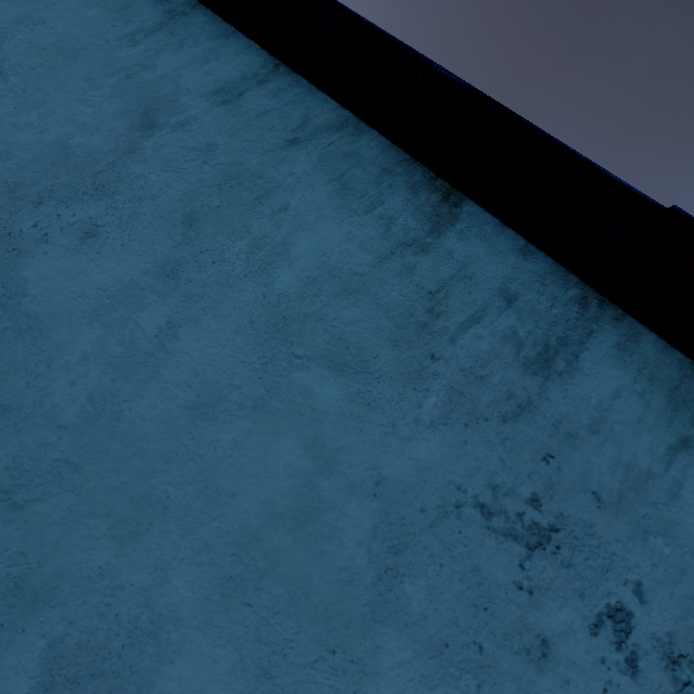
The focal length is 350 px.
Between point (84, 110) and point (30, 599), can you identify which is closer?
point (30, 599)

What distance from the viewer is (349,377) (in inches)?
31.1

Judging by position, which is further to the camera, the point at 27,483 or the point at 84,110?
the point at 84,110

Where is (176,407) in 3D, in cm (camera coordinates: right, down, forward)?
(-37, 13, 75)

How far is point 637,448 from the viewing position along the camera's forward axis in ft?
2.48

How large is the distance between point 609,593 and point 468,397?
0.44 metres

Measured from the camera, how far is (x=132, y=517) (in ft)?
2.22

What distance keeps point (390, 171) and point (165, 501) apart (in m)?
1.01

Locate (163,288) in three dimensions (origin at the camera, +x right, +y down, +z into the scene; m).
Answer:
(-0.45, -0.14, 0.86)

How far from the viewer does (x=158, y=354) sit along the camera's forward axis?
31.3 inches

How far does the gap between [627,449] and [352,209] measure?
0.87 metres

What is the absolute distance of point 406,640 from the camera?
0.62m

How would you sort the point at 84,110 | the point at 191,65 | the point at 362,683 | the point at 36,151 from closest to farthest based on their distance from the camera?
the point at 362,683 < the point at 36,151 < the point at 84,110 < the point at 191,65

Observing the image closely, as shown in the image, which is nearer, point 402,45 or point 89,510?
point 89,510

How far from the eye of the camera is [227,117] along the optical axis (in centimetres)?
108

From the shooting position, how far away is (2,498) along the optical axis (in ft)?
2.23

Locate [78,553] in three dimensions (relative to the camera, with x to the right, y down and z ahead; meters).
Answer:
(-0.50, 0.39, 0.65)

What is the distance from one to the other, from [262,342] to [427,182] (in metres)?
0.66

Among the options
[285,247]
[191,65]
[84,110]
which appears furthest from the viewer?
[191,65]

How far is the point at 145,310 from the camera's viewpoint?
2.73ft

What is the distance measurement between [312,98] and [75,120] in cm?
72

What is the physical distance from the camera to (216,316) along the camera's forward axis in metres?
0.83

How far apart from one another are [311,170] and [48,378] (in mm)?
842
